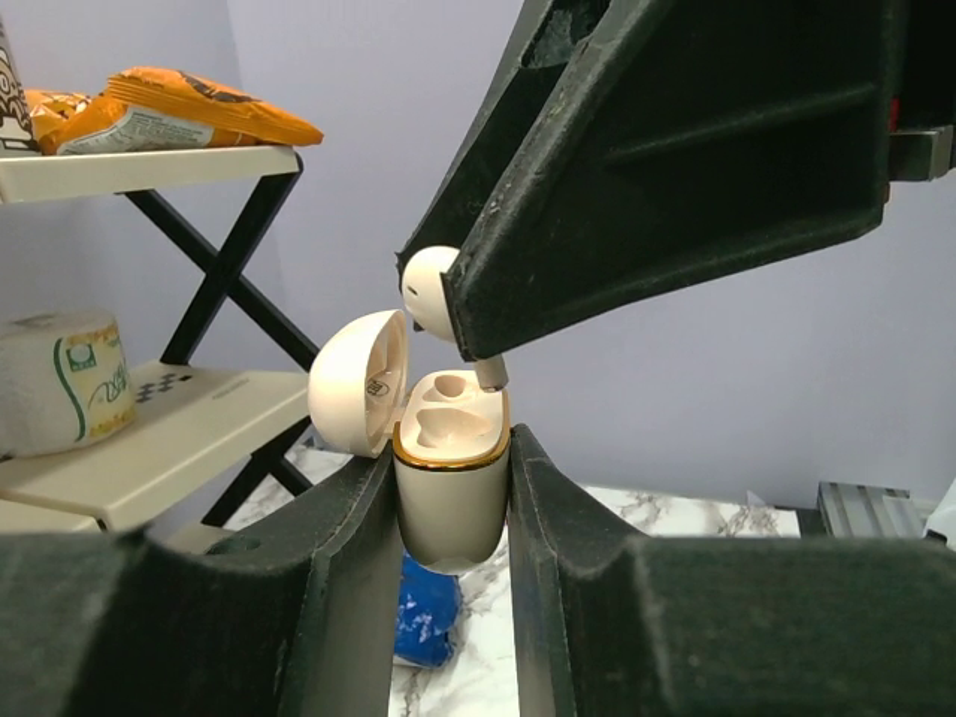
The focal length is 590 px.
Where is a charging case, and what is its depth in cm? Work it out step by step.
Position in the image: (450, 433)
Edges: (347, 325), (501, 531)
Size in the image = sqrt((501 - 347)**2 + (531 - 325)**2) = 257 px
Real size ~ 4.9 cm
Distance = focal length * real size / size in the image = 590 * 4.9 / 257 = 11.2 cm
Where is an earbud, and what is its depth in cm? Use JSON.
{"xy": [423, 292], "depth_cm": 9.7}
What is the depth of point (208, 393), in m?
0.542
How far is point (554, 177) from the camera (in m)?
0.088
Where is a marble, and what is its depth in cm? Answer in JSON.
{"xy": [475, 686], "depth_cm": 48.6}
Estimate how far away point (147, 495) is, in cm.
37.3
